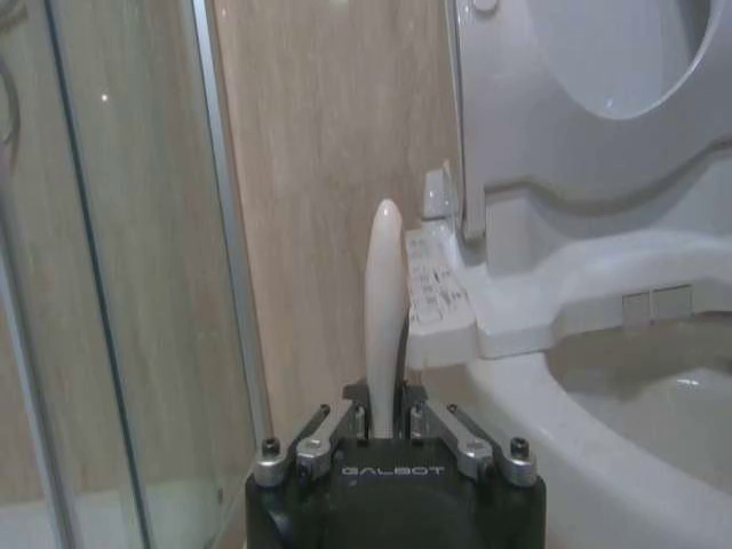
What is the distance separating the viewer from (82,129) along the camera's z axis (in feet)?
2.307

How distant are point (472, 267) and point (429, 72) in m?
0.411

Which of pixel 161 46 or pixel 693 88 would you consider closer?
pixel 693 88

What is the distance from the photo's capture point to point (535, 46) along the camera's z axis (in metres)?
0.416

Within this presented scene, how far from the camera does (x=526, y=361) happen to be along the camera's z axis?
0.402 m

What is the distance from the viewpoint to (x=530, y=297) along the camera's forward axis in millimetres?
437

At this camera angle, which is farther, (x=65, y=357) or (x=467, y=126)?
(x=65, y=357)

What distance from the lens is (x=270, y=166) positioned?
2.515 feet

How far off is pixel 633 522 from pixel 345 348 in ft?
1.952

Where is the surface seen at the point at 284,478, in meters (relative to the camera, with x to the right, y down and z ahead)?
(-0.027, 0.047, 0.117)

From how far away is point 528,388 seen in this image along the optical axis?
35.7 cm

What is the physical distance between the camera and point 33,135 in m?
0.757

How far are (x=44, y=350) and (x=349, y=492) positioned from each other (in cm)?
95.6

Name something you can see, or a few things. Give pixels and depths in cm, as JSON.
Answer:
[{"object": "toilet brush", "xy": [384, 310], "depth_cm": 16.9}]

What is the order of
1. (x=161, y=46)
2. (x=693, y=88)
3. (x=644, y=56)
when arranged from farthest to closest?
(x=161, y=46) → (x=644, y=56) → (x=693, y=88)

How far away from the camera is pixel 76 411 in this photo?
0.752 m

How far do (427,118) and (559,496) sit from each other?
608 mm

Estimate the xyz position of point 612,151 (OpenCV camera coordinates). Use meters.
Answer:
(0.282, -0.113, 0.425)
